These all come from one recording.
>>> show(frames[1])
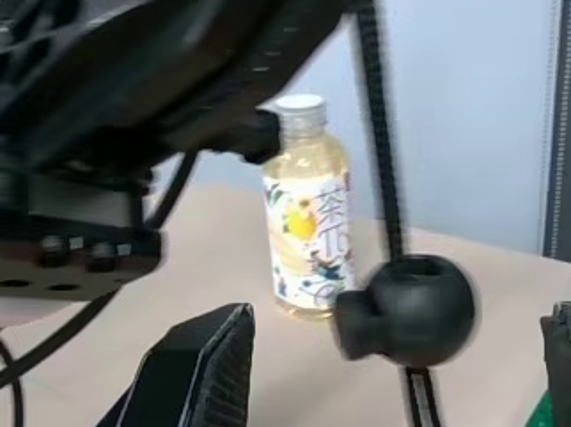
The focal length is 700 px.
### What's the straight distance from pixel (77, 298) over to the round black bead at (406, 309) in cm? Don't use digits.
Eight centimetres.

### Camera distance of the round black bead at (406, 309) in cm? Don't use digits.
Ten centimetres.

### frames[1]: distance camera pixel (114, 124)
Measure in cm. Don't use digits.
Eleven centimetres.

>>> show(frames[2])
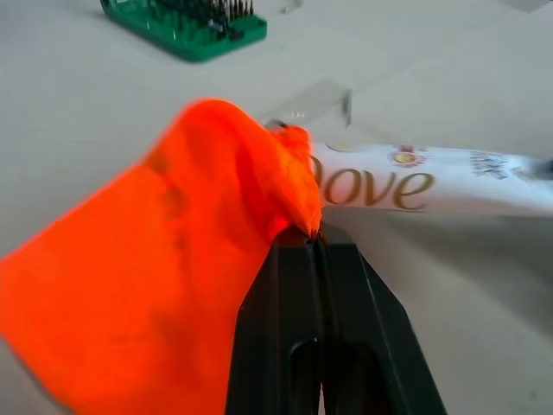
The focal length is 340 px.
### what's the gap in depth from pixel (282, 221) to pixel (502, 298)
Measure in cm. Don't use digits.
Seven centimetres.

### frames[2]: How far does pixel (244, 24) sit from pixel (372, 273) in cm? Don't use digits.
Thirty-two centimetres.

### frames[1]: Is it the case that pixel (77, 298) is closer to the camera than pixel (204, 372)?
No.

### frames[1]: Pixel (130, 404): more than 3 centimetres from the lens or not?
Yes.

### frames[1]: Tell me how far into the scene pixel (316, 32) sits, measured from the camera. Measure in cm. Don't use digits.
Ten centimetres.

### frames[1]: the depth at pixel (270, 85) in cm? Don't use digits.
Eleven centimetres.

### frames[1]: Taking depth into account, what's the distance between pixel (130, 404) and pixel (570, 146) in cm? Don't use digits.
Seventy-two centimetres.

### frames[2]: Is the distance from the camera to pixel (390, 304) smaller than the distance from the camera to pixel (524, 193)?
Yes.

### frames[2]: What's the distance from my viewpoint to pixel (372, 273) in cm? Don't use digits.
Seven centimetres.

